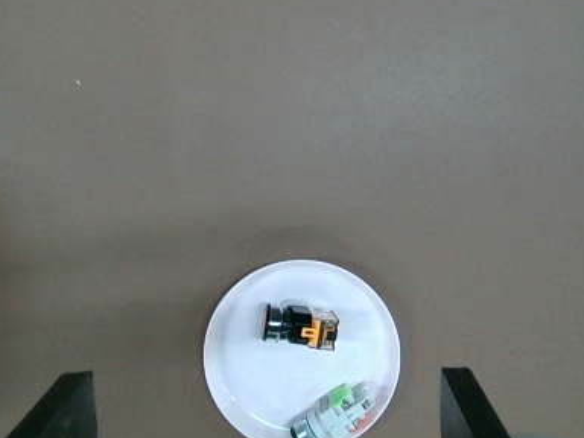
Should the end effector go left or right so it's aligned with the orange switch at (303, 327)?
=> right
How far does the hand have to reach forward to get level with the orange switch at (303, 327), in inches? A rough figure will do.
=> approximately 14 in
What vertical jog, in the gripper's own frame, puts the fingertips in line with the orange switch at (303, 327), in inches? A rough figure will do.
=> down by 5 in
